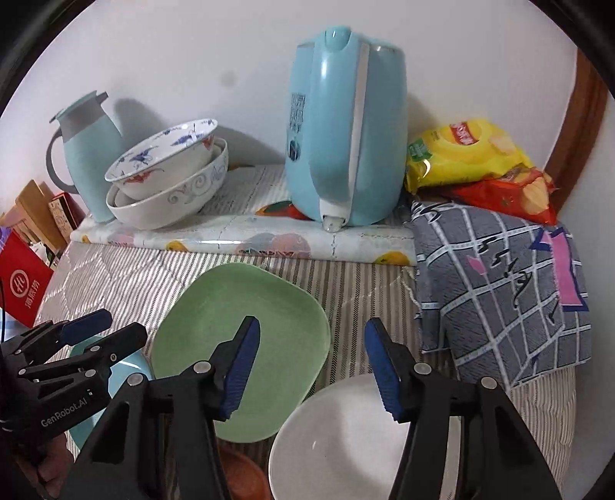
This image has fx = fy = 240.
[request] Quick one: the blue electric kettle at pixel <346, 131> or the green square plate at pixel <282, 346>, which is farther out from the camera? Tell me briefly.
[reply] That would be the green square plate.
[request] How far is the fruit-print mat at pixel <246, 239> from the grey checked cloth at pixel <500, 292> in centimetres? Tell me briefly.
[reply] About 25.9 cm.
[request] How far back from the lens is the fruit-print mat at pixel <246, 239> in centimetres? Tell me briefly.
[reply] Approximately 24.0 cm.
[request] Say the depth of the grey checked cloth at pixel <500, 292>. I need it in centimetres. Tell me briefly.
[reply] Estimated at 16.7 cm.
[request] From the camera, how far is the white bowl at pixel <358, 439> in centimetres? Tell me briefly.
[reply] The white bowl at pixel <358, 439> sits about 13.6 cm away.
[request] Depth of the surface at <254, 65> from the viewer in centimetres? Tell me briefly.
[reply] 24.1 cm or so.
